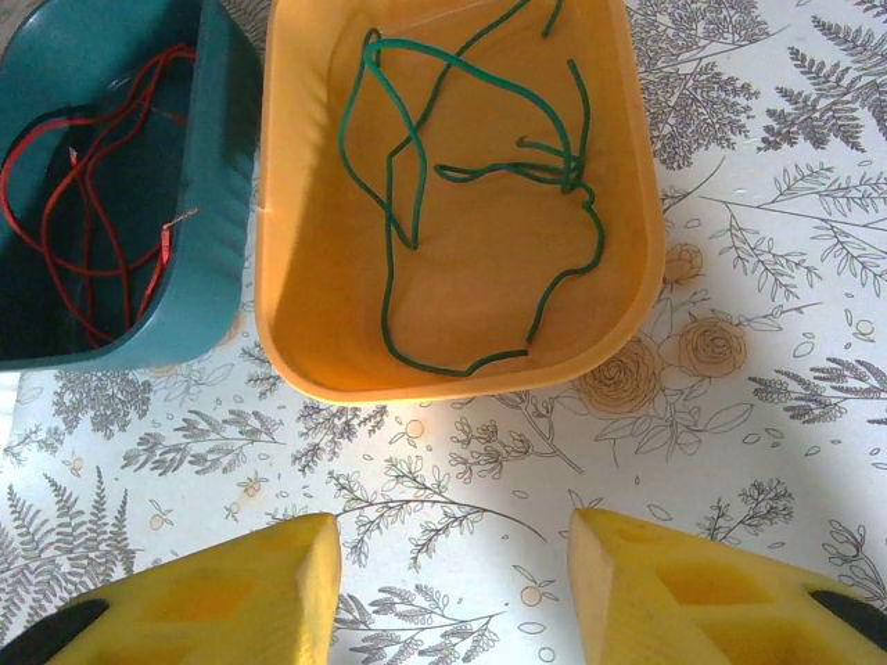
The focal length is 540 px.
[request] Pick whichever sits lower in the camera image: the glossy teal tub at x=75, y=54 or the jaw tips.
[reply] The jaw tips.
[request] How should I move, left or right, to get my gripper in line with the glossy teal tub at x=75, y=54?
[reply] Left.
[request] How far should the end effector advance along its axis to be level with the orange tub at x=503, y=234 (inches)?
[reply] 7.6 inches.
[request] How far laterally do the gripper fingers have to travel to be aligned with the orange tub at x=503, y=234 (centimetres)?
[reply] 2.8 centimetres right.
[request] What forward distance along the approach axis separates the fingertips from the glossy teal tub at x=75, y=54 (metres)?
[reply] 0.339 metres.
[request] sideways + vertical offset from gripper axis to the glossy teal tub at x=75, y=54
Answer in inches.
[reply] 9.8 inches left; 3.5 inches up.
